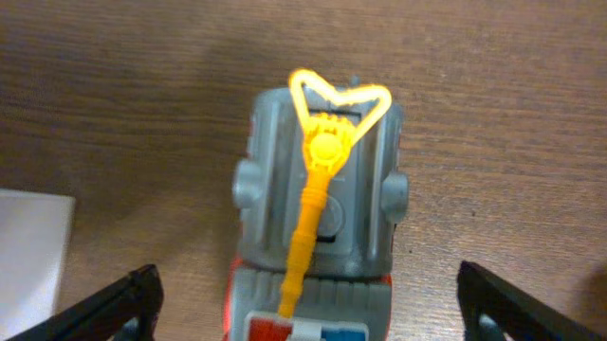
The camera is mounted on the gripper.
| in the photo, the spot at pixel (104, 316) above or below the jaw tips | below |
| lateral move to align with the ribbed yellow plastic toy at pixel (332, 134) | 0.8 cm right |
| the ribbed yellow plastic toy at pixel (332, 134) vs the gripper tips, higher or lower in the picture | higher |
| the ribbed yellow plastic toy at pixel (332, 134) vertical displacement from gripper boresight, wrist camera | 4.7 cm up |
